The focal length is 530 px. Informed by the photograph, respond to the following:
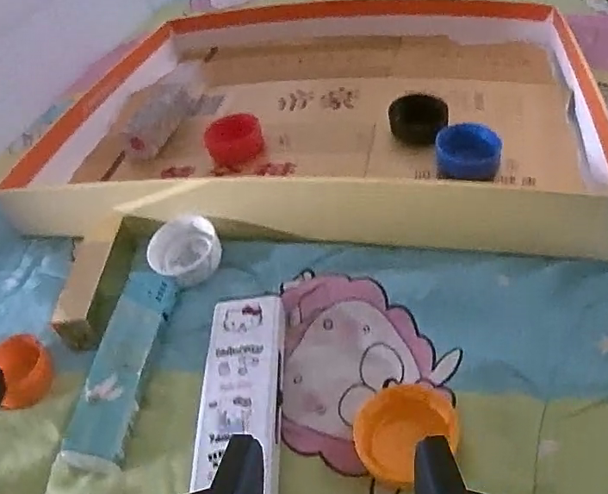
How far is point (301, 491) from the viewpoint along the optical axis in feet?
0.473

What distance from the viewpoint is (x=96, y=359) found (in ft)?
0.602

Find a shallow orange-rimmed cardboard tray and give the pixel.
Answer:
(319, 227)

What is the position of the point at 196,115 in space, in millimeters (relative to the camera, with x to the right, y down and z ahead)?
(-66, -81, 318)

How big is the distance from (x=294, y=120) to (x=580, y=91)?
0.158m

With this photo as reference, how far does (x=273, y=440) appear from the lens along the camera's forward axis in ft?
0.490

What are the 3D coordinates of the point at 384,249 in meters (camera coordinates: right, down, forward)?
(0.032, 0.001, 0.209)

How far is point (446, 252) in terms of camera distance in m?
0.202

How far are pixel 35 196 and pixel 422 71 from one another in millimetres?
233

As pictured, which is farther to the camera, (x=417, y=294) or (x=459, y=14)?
(x=459, y=14)

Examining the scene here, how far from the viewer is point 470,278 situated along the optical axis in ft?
0.622

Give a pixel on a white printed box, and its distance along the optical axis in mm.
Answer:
(241, 395), 161 mm

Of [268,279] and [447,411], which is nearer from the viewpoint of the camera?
[447,411]

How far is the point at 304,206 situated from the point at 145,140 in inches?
5.07

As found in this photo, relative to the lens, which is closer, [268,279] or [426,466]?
[426,466]

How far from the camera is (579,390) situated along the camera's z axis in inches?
5.92

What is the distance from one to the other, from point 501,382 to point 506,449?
24mm

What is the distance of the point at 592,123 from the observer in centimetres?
22.8

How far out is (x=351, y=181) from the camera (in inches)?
7.63
